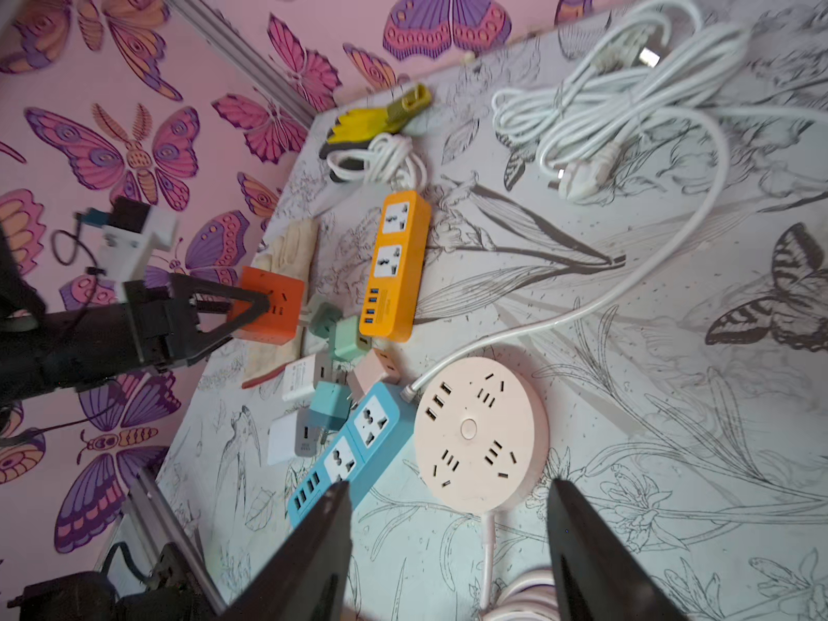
In reality, the pale peach round socket hub is 0.111 m wide.
The nearer to the camera, of the pale peach round socket hub and the orange rectangular power strip at (396, 262), is the pale peach round socket hub.
The scene depth at the blue rectangular power strip at (352, 446) is 0.333 m.
